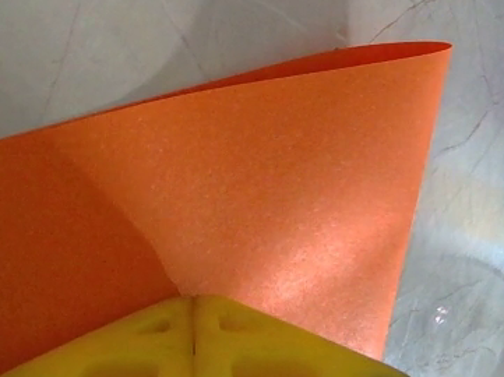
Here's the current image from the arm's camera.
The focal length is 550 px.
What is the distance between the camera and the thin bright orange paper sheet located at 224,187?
Around 8.8 cm.
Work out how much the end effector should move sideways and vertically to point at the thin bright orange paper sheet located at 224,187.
0.5 cm to the right, then 2.4 cm up.
